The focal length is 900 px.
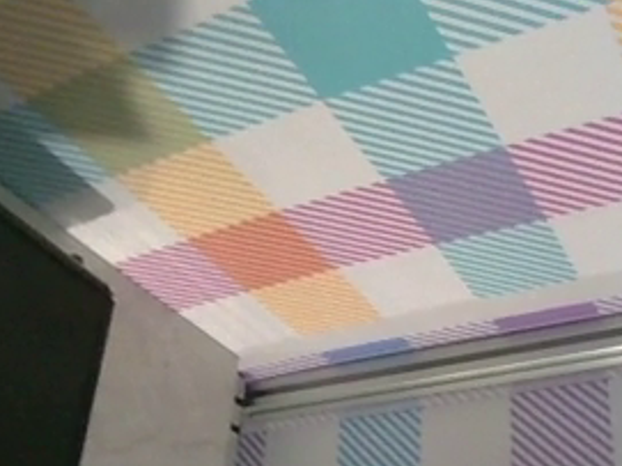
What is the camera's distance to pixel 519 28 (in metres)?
0.526

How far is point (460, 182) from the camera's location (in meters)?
0.640

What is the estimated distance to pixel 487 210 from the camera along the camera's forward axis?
2.175ft

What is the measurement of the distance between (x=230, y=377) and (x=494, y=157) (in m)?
0.373

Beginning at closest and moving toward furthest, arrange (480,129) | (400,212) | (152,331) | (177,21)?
(177,21), (480,129), (400,212), (152,331)

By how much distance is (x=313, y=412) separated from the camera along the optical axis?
899 millimetres

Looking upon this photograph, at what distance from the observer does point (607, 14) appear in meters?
0.512

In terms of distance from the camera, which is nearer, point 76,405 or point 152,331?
point 76,405

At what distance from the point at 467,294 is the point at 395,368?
0.128 m

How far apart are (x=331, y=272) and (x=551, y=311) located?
7.70 inches

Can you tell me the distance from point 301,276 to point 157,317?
138 millimetres

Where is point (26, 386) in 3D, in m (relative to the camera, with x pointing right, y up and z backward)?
(-0.178, -0.096, -0.554)

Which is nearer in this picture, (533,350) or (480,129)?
(480,129)

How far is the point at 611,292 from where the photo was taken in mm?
743

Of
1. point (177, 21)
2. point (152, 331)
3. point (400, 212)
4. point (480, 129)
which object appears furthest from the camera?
point (152, 331)

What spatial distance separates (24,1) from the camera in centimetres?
53.4

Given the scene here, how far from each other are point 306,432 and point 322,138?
38.9cm

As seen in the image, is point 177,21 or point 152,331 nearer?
point 177,21

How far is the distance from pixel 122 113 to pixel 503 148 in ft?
0.824

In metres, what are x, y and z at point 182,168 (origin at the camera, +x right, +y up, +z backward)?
(-0.091, 0.044, -0.650)

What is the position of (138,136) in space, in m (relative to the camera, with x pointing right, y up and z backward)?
(-0.116, 0.064, -0.624)

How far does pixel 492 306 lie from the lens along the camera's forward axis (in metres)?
0.775

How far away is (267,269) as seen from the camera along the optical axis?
2.461ft
